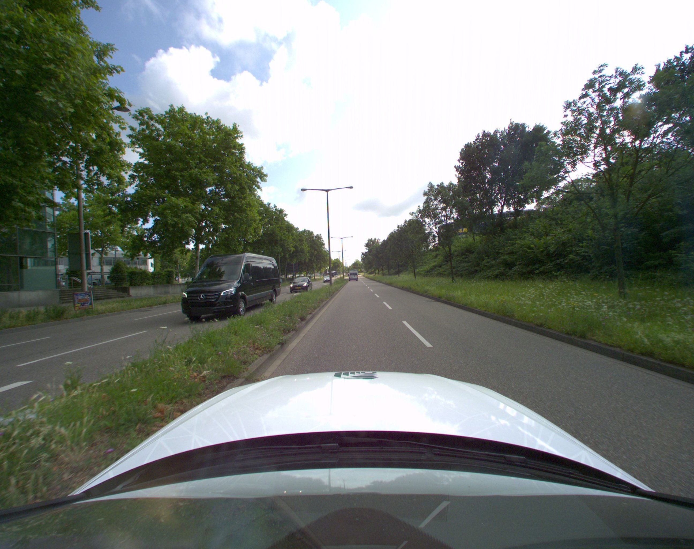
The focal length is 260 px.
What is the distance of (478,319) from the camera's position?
28.3 ft

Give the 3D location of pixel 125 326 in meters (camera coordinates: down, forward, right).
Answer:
(1.90, 9.28, -8.08)

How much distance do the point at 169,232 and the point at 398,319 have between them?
22.9m

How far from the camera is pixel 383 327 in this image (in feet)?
24.9

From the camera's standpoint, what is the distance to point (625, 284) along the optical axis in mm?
10367

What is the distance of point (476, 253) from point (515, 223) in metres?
4.91

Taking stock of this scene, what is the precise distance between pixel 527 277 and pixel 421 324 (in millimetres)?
12323

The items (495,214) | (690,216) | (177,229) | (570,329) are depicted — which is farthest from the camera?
(495,214)

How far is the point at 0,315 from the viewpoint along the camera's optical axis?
10528 millimetres

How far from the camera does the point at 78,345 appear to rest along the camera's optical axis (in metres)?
6.71

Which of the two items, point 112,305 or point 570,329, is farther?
point 112,305

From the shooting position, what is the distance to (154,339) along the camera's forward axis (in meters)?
6.76

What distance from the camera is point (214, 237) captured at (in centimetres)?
2398

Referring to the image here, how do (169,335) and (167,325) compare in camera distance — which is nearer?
(169,335)

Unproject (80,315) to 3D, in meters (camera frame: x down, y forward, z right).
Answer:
(1.97, 12.14, -12.69)

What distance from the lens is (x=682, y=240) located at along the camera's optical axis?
10.2 metres

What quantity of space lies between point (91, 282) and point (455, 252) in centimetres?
4083

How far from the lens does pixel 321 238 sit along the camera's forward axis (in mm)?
78929

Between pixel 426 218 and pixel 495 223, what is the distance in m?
8.31

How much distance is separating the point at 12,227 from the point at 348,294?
1826 centimetres

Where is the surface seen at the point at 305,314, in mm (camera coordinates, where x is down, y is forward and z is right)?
(1257, 8017, -1426)

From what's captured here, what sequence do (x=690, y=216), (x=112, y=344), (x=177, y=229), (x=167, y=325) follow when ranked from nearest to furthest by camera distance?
(x=112, y=344) → (x=167, y=325) → (x=690, y=216) → (x=177, y=229)

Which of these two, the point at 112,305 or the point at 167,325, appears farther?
the point at 112,305
